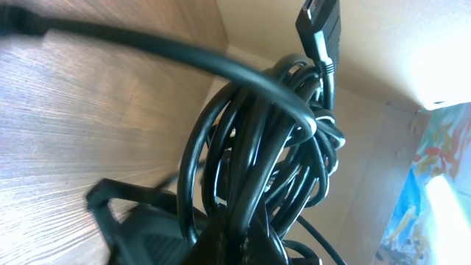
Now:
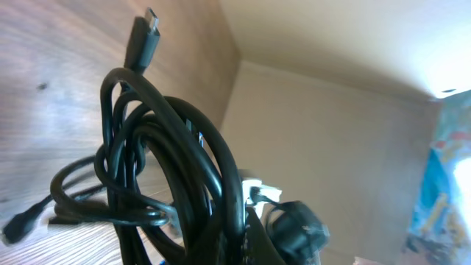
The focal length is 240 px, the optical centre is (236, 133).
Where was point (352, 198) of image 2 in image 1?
[327, 203]
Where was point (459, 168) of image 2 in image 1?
[431, 183]
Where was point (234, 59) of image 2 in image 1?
[219, 41]
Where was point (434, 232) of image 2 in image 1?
[400, 242]
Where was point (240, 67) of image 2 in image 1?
[225, 52]
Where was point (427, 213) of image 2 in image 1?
[397, 223]
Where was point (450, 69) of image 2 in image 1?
[445, 77]
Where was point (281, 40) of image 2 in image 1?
[271, 25]
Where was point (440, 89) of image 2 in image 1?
[431, 100]
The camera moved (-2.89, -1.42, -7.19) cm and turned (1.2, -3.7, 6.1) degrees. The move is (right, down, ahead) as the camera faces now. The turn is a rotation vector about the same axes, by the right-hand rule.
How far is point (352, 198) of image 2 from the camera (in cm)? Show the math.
In image 1: (327, 203)
Lens distortion: small
Corrected for the turn = (327, 203) rotated by (-1.2, 3.7, -6.1) degrees = (353, 199)
Disparity in x = 353 - 352 = 1 px, too small to triangulate
Depth ~ 92.7 cm
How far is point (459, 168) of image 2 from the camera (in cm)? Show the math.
In image 1: (431, 183)
Lens distortion: small
Corrected for the turn = (431, 183) rotated by (-1.2, 3.7, -6.1) degrees = (464, 168)
Disparity in x = 464 - 459 = 5 px, too small to triangulate
Depth ~ 223.1 cm
